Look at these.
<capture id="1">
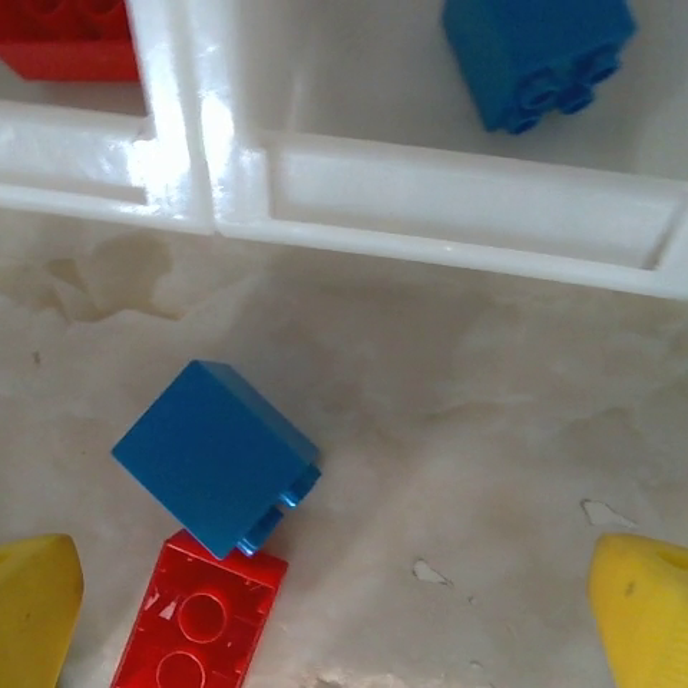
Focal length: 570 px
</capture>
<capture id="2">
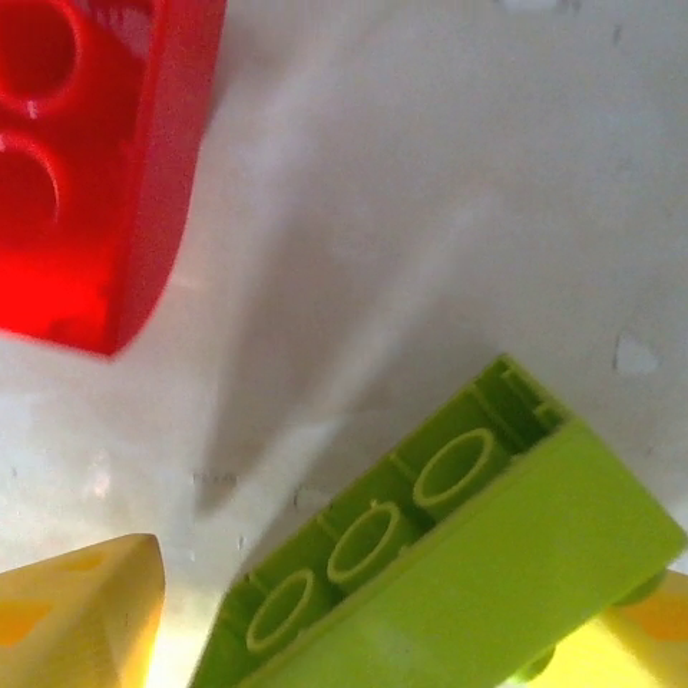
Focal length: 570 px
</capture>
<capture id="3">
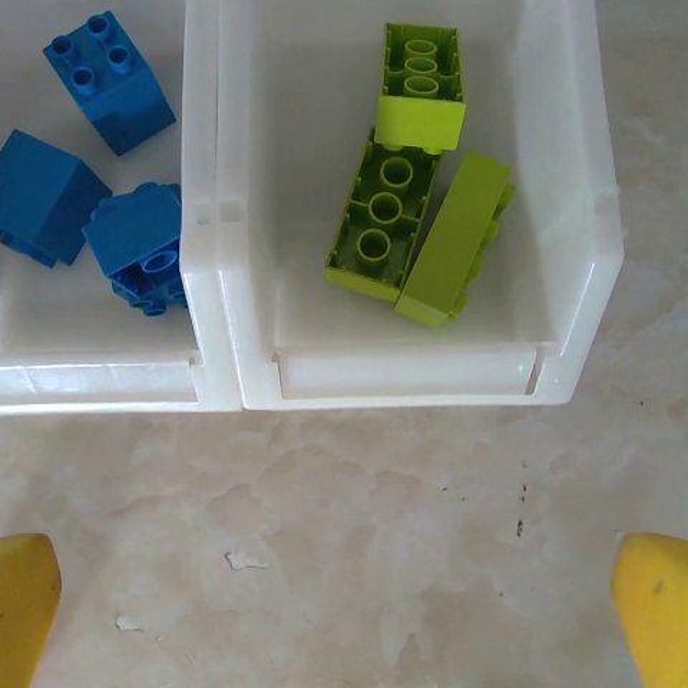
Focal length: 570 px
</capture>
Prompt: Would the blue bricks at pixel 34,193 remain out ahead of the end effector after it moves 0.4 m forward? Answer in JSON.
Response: {"answer": false}

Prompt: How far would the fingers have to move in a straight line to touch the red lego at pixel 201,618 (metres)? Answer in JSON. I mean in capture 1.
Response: {"answer_m": 0.071}

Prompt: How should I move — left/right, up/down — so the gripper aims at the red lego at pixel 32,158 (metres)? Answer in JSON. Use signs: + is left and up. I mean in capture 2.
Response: {"left_m": 0.035, "up_m": 0.064}

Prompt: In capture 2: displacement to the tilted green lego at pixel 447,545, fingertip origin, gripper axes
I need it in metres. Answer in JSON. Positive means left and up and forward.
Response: {"left_m": -0.012, "up_m": 0.027, "forward_m": -0.024}

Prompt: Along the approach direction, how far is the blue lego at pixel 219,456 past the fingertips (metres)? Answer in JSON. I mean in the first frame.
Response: {"answer_m": 0.043}

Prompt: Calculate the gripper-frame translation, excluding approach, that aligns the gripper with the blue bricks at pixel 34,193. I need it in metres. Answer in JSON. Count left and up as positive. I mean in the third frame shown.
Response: {"left_m": 0.116, "up_m": 0.032}

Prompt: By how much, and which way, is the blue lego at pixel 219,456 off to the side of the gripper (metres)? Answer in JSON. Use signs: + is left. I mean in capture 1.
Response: {"left_m": 0.028}

